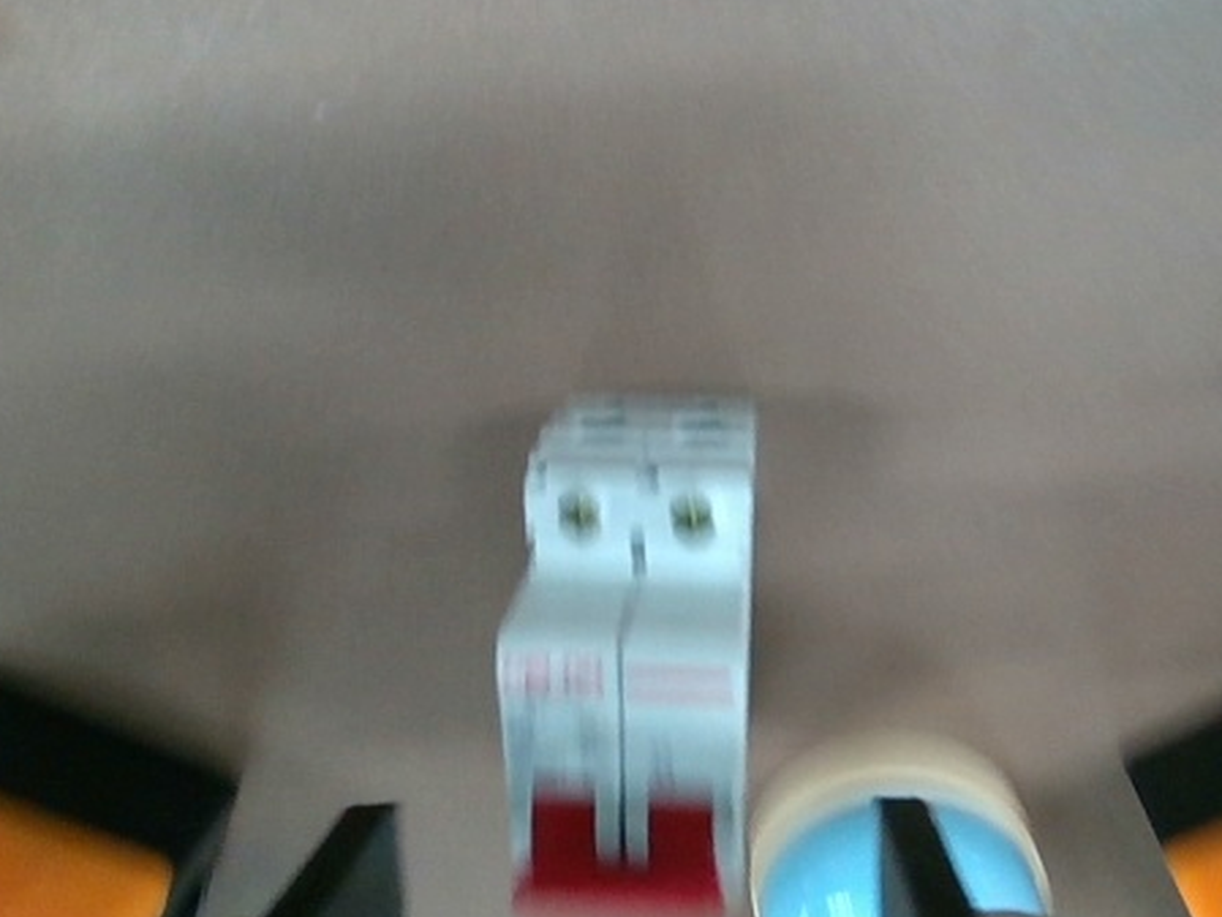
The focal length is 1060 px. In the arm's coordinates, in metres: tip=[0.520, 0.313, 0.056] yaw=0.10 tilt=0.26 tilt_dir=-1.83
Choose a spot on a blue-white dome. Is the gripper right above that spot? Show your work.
Blue-white dome: at (826, 904)
Spot straight below the gripper: (636, 839)
Error right in the image ≈ 0.031 m
Error up in the image ≈ -0.040 m
Image right, in the arm's axes = (cos(yaw), sin(yaw)) = (cos(0.10), sin(0.10)) = (0.995, 0.100)
Image up, in the arm's axes = (-sin(yaw), cos(yaw)) = (-0.100, 0.995)
Move = error right × image right + error up × image up = 0.031 × (0.995, 0.100) + (-0.040) × (-0.100, 0.995) = (0.035, -0.037) m
New position = tip + move = (0.520, 0.313) + (0.035, -0.037) = (0.555, 0.276) m
Length of the move = √(0.035² + (-0.037)²) = 0.051 m
Lined up (within 0.02 m)? 0.051 ≥ 0.02, so no
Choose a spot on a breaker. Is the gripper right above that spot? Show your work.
Breaker: at (627, 668)
Spot straight below the gripper: (636, 839)
Error right in the image ≈ -0.001 m
Error up in the image ≈ 0.032 m
Image right, in the arm's axes = (cos(yaw), sin(yaw)) = (cos(0.10), sin(0.10)) = (0.995, 0.100)
Image up, in the arm's axes = (-sin(yaw), cos(yaw)) = (-0.100, 0.995)
Move = error right × image right + error up × image up = -0.001 × (0.995, 0.100) + 0.032 × (-0.100, 0.995) = (-0.004, 0.032) m
New position = tip + move = (0.520, 0.313) + (-0.004, 0.032) = (0.516, 0.345) m
Length of the move = √((-0.004)² + 0.032²) = 0.032 m
Lined up (within 0.02 m)? 0.032 ≥ 0.02, so no
